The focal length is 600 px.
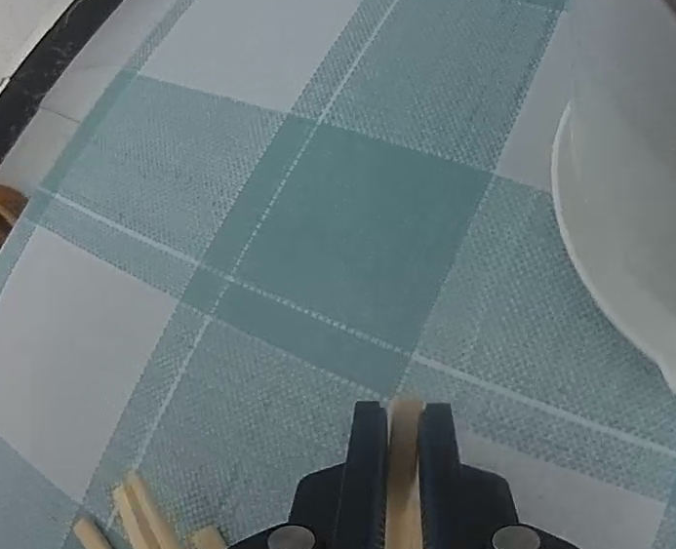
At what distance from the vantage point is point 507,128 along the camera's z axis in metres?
0.173

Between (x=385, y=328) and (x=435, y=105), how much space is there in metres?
0.074

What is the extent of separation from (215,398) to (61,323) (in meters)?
0.066

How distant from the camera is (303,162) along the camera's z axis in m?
0.186

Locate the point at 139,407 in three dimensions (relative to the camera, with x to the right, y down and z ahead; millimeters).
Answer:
(-59, 39, 169)

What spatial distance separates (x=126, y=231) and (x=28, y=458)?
0.083 meters

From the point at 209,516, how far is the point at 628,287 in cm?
12.1

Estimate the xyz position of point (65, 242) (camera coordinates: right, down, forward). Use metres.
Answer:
(-0.098, -0.011, 0.200)

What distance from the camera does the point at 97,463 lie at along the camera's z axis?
16.5 centimetres

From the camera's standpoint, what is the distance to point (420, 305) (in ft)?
0.520

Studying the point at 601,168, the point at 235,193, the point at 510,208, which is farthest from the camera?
the point at 235,193

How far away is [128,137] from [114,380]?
0.300 feet

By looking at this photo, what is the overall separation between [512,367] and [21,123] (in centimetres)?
100.0

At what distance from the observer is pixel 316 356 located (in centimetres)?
16.1

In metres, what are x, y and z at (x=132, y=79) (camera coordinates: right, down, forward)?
(-0.085, -0.078, 0.224)

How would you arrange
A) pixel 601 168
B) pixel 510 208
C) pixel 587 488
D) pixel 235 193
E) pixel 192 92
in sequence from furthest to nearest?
pixel 192 92, pixel 235 193, pixel 510 208, pixel 587 488, pixel 601 168

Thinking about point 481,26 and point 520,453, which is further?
point 481,26

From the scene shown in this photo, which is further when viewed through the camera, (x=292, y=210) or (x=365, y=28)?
(x=365, y=28)

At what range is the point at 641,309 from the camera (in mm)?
122

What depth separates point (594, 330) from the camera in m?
0.143

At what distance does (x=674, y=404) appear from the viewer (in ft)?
0.425

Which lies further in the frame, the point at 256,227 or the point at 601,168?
the point at 256,227

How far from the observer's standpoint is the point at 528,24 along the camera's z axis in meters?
0.187
